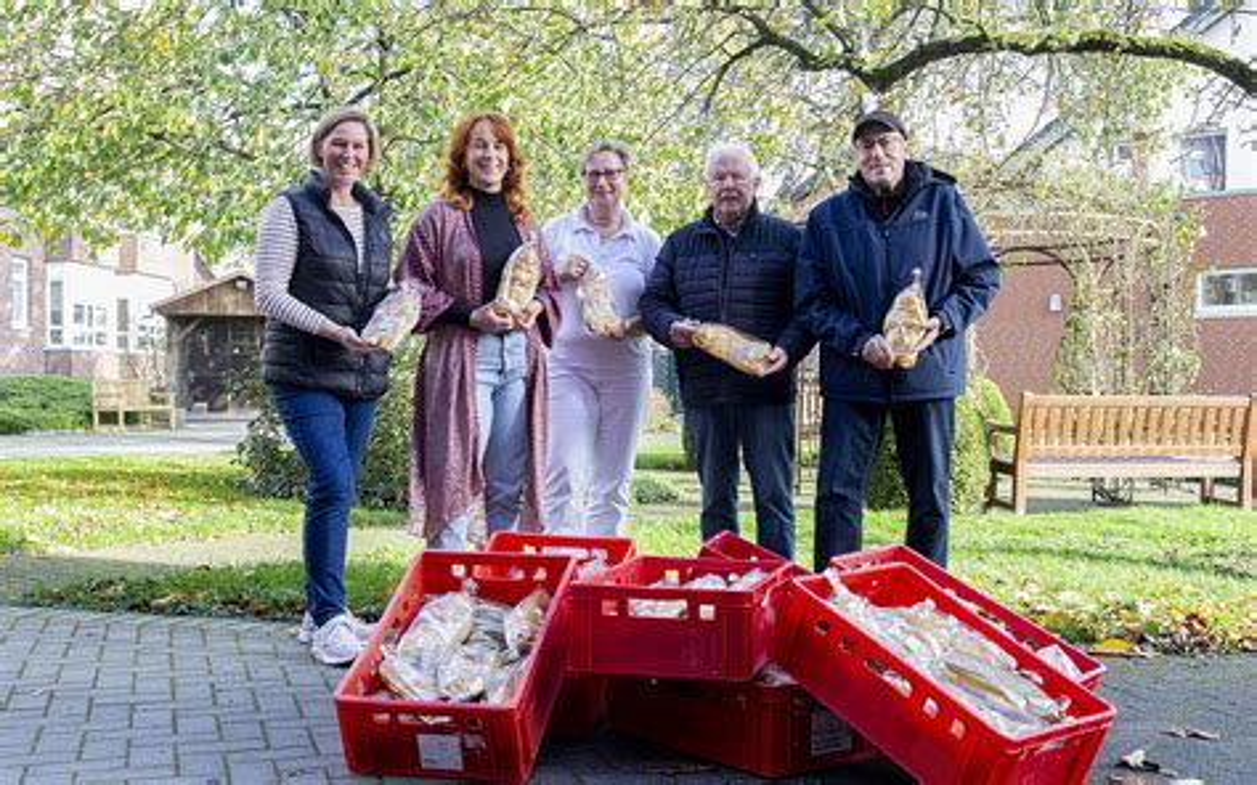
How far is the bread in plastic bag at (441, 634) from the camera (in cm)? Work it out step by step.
Edge pixels: (465, 591), (414, 664)
Real size ~ 27.9 cm
Apparent size = sqrt((465 - 414)**2 + (664 - 591)**2) = 89 px
Focal length ~ 1310 px
Distance = focal length * real size / apparent size = 1310 * 27.9 / 89 = 410.7 cm
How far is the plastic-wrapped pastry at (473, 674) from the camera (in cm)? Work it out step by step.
Edge pixels: (438, 669), (498, 669)
Real size ~ 17.8 cm
Apparent size = 498 - 438 = 60 px
Distance = focal length * real size / apparent size = 1310 * 17.8 / 60 = 388.6 cm
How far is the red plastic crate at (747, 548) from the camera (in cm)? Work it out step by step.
Edge pixels: (699, 551), (786, 559)
Real size ~ 31.6 cm
Apparent size = sqrt((786 - 699)**2 + (559 - 551)**2) = 87 px
Distance = focal length * real size / apparent size = 1310 * 31.6 / 87 = 475.8 cm
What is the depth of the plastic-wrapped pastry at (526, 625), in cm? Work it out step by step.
Edge pixels: (539, 588), (508, 660)
Real size ~ 24.6 cm
Apparent size = sqrt((539 - 508)**2 + (660 - 588)**2) = 78 px
Distance = focal length * real size / apparent size = 1310 * 24.6 / 78 = 413.2 cm
